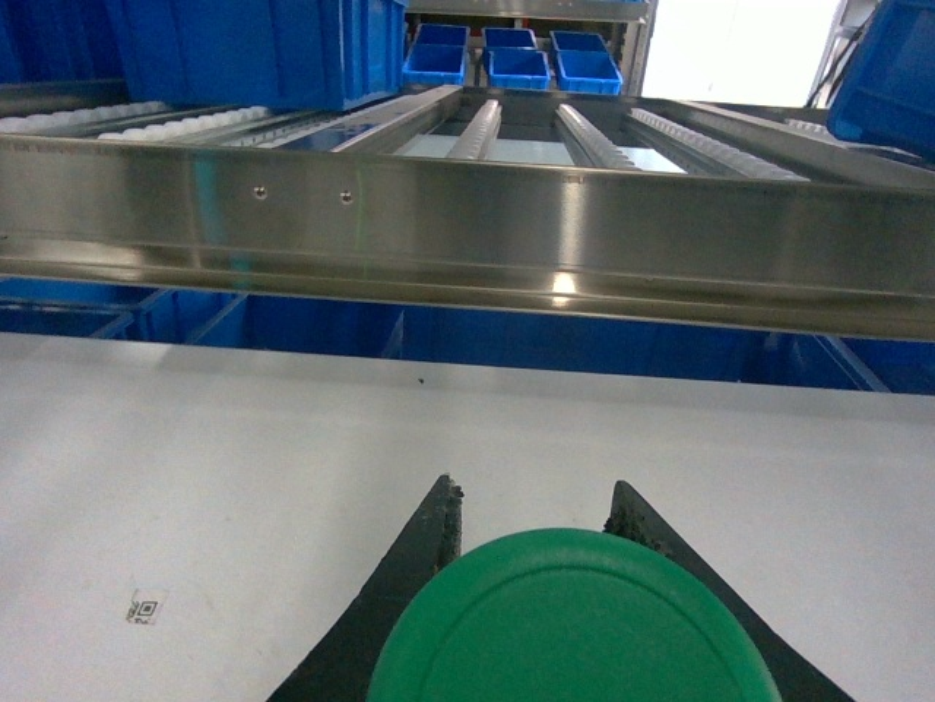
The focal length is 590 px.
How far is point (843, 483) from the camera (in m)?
0.41
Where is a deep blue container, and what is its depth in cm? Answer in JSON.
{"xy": [329, 54], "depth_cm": 79.0}
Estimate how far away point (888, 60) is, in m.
0.54
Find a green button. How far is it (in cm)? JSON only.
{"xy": [566, 614], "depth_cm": 6.3}
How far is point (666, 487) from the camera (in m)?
0.40
